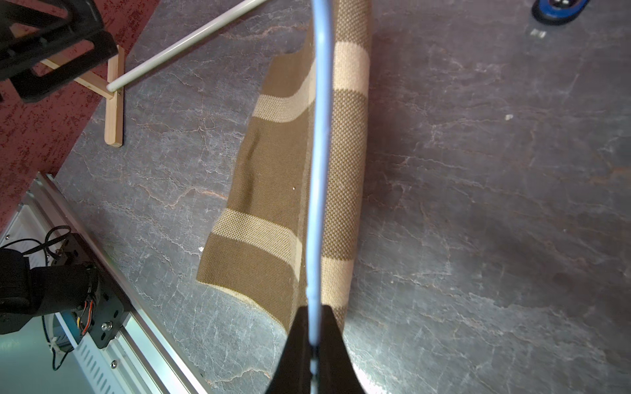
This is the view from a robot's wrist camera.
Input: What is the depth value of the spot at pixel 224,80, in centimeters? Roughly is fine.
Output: 37 cm
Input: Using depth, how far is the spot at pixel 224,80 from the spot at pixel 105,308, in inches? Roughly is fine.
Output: 15 in
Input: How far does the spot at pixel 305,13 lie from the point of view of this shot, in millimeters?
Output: 346 mm
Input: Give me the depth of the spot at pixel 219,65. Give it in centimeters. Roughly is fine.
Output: 38 cm
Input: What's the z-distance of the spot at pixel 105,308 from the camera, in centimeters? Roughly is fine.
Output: 33 cm
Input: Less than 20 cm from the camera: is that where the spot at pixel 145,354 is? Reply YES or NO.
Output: NO
